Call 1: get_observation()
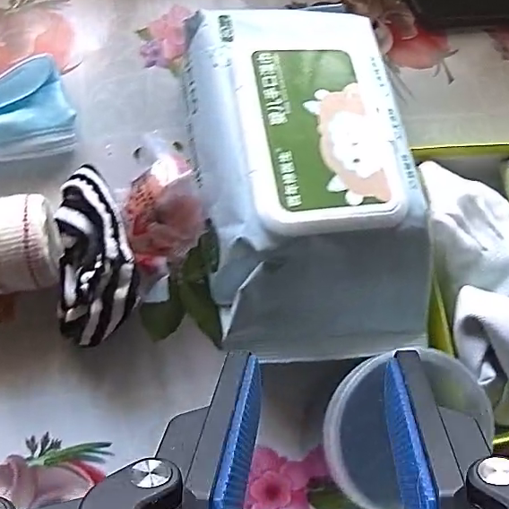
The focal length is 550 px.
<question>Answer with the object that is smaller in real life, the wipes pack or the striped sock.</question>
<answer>the striped sock</answer>
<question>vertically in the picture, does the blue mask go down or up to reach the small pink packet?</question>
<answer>down</answer>
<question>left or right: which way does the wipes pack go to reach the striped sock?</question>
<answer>left</answer>
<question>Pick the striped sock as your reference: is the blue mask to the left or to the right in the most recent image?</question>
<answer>left</answer>
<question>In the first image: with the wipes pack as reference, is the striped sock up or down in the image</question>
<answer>down</answer>
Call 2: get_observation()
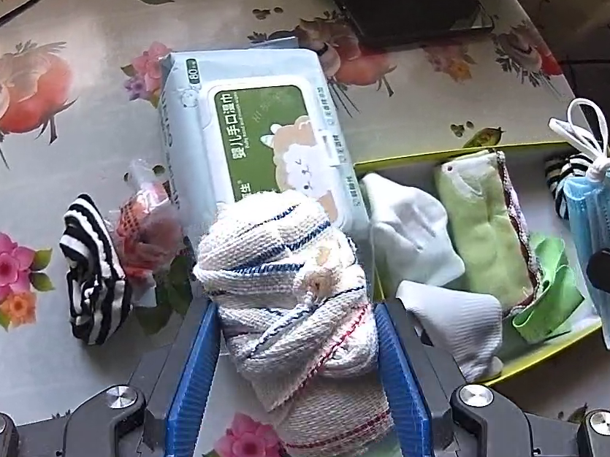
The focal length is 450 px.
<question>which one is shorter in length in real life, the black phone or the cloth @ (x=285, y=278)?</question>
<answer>the cloth</answer>
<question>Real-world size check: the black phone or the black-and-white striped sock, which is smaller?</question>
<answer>the black-and-white striped sock</answer>
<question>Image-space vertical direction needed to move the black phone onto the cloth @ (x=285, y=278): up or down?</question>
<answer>down</answer>
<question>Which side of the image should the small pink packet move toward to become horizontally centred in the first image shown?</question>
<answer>right</answer>
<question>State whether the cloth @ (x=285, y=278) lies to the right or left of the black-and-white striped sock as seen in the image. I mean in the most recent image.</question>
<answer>right</answer>
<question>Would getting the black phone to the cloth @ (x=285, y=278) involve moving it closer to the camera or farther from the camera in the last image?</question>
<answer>closer</answer>
